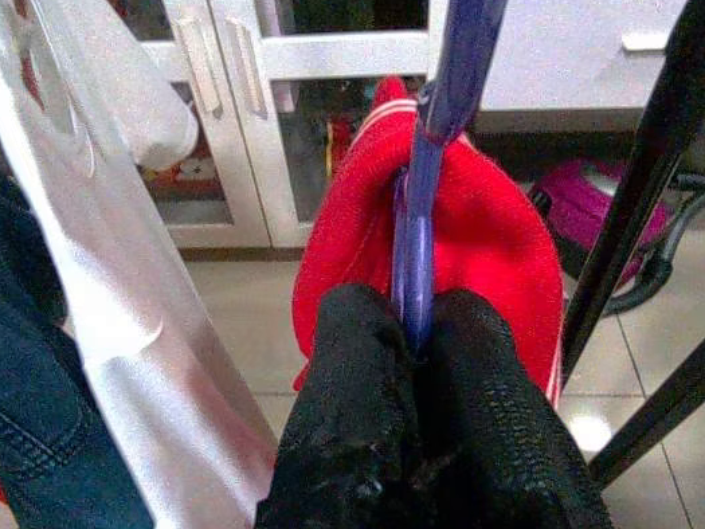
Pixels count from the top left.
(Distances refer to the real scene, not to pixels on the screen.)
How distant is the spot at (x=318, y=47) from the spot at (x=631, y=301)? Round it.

Roughly 0.71 metres in a straight line.

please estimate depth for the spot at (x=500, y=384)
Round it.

Its depth is about 0.07 metres.

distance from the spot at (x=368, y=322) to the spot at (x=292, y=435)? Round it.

I get 0.02 metres.

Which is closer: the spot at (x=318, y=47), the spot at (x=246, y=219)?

Closer: the spot at (x=318, y=47)

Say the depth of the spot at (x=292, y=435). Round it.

Depth: 0.06 metres.

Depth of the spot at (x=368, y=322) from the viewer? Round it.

About 0.08 metres.

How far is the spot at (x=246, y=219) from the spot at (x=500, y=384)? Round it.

1.02 metres or so.

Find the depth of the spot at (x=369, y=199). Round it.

About 0.11 metres from the camera.

